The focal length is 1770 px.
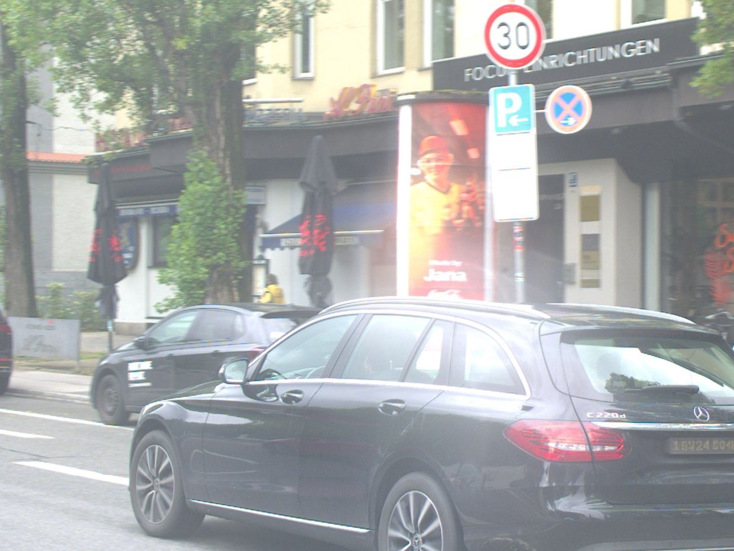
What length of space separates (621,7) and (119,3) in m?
9.06

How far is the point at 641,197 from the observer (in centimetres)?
3017

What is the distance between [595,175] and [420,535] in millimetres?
23058

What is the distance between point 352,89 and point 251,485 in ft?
90.8

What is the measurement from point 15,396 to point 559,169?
11.0m

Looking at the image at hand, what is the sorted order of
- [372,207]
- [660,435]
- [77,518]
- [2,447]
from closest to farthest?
[660,435] → [77,518] → [2,447] → [372,207]

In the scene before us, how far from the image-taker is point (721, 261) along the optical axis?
31.2m

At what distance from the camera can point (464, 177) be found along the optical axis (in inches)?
950

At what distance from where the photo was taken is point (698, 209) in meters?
31.0

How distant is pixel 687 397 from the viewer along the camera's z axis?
24.2ft

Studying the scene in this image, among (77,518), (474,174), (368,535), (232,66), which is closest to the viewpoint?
(368,535)

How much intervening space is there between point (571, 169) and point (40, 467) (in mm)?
17794

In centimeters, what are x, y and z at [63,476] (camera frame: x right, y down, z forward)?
(-247, 162, 1437)

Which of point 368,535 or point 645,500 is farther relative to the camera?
point 368,535

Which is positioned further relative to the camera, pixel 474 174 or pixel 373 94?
pixel 373 94

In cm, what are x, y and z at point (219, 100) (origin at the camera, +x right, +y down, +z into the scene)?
(-239, -282, 2869)

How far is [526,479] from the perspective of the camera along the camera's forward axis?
7578 mm

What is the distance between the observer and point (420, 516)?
330 inches

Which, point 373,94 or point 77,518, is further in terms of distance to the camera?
point 373,94

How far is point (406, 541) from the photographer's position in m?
8.40

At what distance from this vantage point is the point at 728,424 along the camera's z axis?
741cm

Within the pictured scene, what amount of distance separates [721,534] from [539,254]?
25.9m

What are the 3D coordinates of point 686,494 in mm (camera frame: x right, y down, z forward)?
(1325, 905, 7358)
